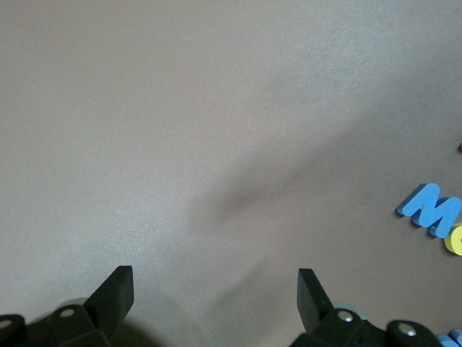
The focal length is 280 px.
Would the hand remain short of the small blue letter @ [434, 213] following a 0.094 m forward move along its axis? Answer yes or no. no
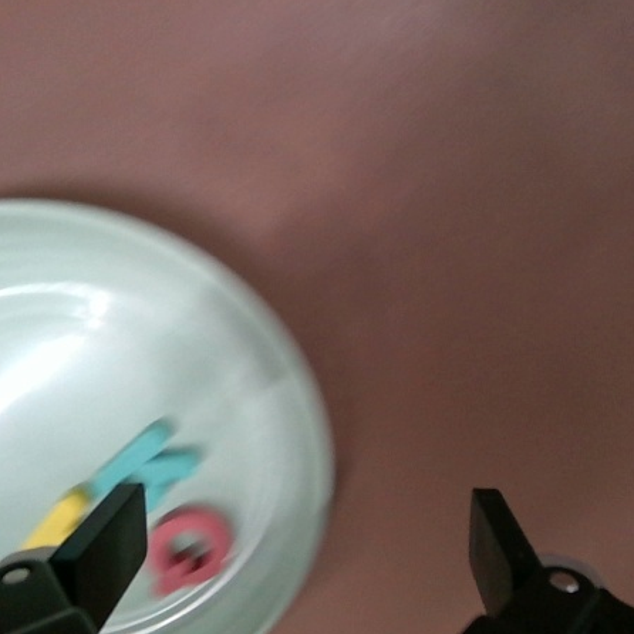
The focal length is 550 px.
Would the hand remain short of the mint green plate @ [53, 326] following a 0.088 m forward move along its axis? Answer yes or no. no
